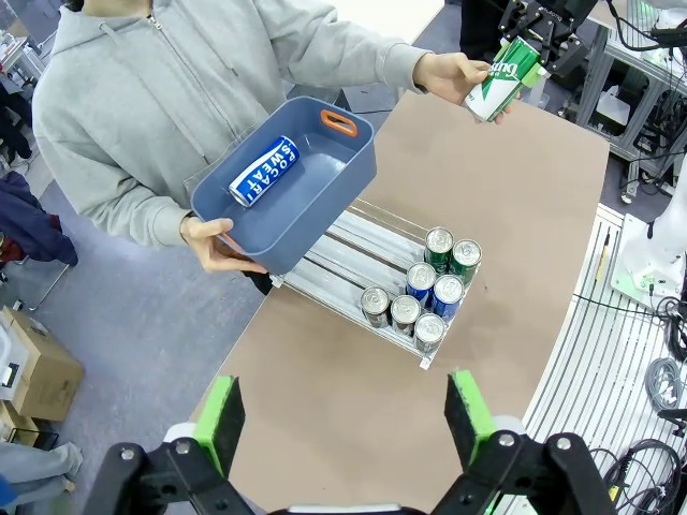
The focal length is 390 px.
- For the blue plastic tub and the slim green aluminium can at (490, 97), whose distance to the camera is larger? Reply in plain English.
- I'd go with the blue plastic tub.
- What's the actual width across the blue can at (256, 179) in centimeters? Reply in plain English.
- It measures about 5.3 centimeters.
